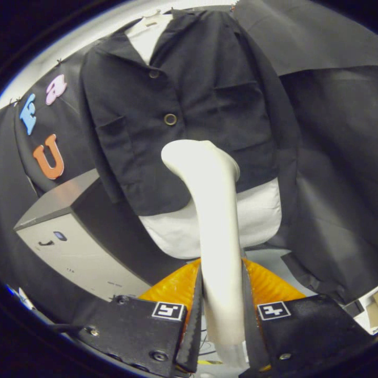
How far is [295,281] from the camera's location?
0.741 m

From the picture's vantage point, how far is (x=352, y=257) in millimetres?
428

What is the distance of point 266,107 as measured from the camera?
0.279 metres

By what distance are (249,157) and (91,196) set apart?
0.364 metres

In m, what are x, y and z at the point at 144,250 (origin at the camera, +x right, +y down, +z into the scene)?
(-0.154, 0.224, 0.498)

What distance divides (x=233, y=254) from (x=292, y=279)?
106.0 cm

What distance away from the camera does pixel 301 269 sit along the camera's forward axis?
2.615 feet

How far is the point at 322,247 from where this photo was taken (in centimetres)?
64.0

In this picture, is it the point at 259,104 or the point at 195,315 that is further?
the point at 259,104

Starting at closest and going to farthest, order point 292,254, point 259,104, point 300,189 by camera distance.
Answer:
point 259,104
point 300,189
point 292,254

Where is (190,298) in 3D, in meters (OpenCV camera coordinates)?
(-0.003, 0.075, 0.082)

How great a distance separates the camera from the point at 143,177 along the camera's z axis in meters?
0.336

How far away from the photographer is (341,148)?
35.8 cm

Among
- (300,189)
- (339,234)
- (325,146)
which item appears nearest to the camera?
(325,146)

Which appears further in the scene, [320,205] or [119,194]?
[320,205]

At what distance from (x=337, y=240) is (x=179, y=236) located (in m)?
0.734

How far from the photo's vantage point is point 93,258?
1.203 feet

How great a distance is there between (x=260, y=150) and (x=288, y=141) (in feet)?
0.280

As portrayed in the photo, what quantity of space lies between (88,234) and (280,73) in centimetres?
78.8

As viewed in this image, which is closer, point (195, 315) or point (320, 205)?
point (195, 315)

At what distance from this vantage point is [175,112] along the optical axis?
283 millimetres

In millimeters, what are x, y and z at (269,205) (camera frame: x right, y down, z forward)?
(174, 41, 339)

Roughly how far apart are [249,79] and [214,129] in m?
0.140
